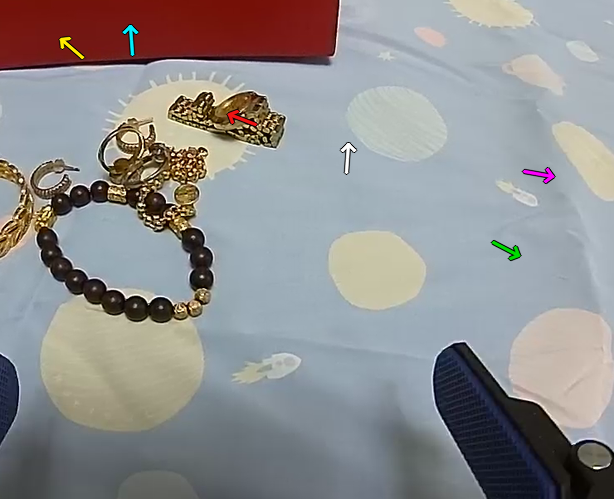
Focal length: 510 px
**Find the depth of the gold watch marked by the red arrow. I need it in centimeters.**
20.4cm

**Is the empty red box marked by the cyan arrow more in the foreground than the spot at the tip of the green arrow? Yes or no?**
no

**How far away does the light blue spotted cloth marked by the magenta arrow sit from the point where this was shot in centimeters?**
21.1cm

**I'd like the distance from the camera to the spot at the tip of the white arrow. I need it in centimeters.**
21.3cm

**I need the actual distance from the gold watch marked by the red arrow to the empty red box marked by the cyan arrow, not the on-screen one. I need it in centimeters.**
7.2cm

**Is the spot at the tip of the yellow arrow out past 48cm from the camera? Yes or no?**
no

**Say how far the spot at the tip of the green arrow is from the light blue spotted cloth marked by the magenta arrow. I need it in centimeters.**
5.2cm

